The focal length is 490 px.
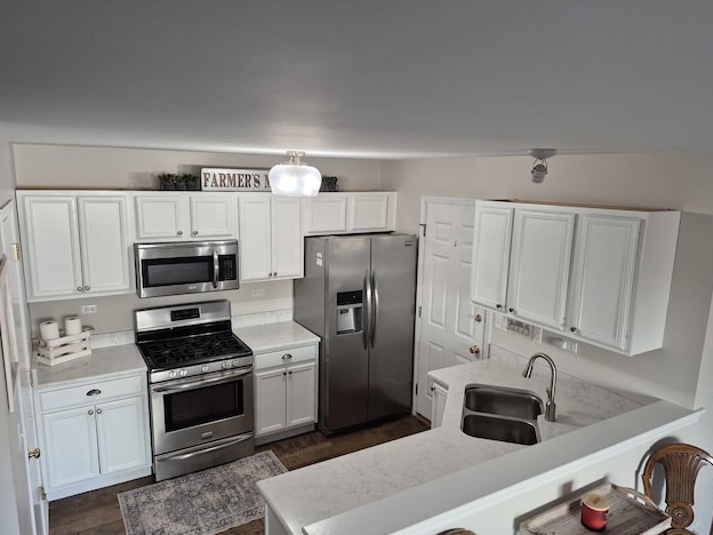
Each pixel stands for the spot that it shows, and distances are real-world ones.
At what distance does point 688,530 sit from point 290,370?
2874 mm

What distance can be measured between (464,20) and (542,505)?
233 centimetres

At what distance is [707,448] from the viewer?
2.75 meters

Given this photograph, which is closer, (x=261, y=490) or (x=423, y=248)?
(x=261, y=490)

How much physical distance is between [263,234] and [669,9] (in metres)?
3.96

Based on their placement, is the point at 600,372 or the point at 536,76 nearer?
the point at 536,76

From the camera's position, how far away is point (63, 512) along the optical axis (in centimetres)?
334

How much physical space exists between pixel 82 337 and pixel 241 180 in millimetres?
1717

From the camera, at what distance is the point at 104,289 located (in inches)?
141

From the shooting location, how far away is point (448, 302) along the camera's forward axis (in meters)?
4.29

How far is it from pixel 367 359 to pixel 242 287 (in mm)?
1319

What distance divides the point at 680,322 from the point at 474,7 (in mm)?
2856

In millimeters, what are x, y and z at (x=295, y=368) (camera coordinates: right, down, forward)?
(-531, 878, 4234)

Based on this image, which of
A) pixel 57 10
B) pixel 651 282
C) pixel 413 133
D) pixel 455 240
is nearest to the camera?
pixel 57 10

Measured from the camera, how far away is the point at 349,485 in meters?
2.20

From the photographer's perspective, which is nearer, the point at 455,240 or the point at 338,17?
the point at 338,17

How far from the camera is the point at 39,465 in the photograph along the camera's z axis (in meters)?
3.24

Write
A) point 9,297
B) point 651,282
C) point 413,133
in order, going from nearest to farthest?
point 413,133 → point 9,297 → point 651,282

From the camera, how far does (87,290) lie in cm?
352

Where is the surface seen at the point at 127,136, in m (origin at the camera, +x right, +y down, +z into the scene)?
(-0.96, -0.55, 2.03)

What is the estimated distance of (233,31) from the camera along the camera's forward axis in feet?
1.57

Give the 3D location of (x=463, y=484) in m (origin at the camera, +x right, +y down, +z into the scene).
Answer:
(0.45, 0.90, 2.04)

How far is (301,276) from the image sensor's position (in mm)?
4453
